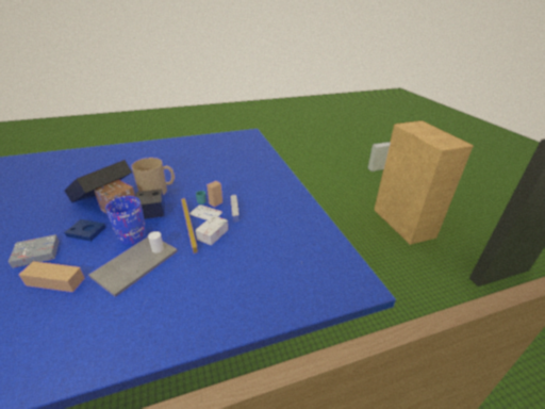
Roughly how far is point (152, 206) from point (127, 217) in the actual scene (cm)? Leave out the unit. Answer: 13.6
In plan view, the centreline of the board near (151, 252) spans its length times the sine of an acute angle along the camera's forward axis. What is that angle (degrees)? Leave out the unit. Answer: 56
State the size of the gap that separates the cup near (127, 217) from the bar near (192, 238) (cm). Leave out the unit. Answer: 11.3
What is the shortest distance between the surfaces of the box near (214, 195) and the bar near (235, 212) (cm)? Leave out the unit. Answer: 2.8
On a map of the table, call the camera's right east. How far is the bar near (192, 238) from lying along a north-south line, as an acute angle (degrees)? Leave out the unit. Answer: 20
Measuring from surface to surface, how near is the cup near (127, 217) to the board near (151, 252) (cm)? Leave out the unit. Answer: 1.2
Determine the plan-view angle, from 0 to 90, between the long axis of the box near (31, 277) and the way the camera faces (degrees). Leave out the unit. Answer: 82
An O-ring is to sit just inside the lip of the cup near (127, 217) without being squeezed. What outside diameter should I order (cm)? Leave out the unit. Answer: 7.9
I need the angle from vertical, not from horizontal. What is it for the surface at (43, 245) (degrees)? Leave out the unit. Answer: 90
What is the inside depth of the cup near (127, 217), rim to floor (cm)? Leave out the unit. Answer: 10.5
